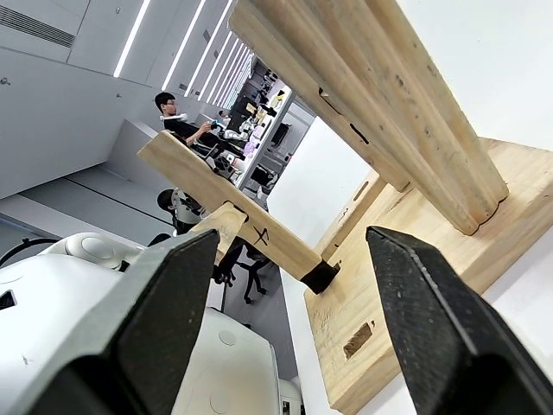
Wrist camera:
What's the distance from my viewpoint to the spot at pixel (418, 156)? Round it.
14 centimetres

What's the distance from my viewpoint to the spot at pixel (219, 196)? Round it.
29 centimetres

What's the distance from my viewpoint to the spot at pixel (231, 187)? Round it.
29 centimetres

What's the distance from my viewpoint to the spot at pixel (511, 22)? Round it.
27 centimetres

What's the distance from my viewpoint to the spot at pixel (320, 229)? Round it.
45 centimetres

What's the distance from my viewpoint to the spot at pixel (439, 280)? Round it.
6 centimetres

